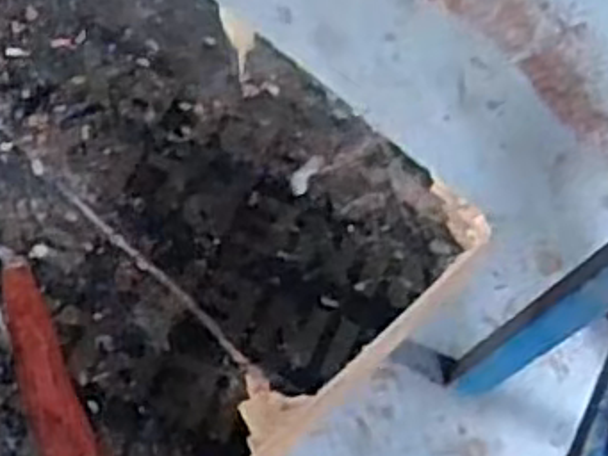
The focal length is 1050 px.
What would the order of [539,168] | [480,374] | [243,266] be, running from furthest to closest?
[539,168], [480,374], [243,266]

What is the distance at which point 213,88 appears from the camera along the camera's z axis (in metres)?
0.537

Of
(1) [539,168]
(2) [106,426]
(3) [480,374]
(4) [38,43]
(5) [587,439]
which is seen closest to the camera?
(2) [106,426]

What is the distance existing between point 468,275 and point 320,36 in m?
0.414

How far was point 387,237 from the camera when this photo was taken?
504 millimetres

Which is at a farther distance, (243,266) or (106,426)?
(243,266)

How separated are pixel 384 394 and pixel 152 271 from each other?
756 mm

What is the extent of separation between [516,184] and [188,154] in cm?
89.9

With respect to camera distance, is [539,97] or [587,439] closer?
[587,439]

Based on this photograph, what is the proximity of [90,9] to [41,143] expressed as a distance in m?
0.090

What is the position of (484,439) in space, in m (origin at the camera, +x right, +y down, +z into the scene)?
(0.204, 0.239, 1.190)

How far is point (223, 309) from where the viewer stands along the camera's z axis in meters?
0.475

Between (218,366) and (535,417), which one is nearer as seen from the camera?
(218,366)

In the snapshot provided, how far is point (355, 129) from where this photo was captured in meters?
0.534

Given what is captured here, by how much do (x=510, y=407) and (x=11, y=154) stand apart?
825 millimetres

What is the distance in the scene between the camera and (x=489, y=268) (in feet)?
4.274

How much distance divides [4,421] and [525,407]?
0.855 meters

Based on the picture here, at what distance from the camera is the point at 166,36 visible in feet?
1.812

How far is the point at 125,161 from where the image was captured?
0.509m

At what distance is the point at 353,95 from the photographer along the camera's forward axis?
1421mm

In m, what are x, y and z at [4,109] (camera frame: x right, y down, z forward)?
(-0.149, -0.059, 0.518)

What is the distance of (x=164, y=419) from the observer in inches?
17.54

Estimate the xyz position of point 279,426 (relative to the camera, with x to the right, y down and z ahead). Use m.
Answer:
(-0.011, 0.087, 0.456)
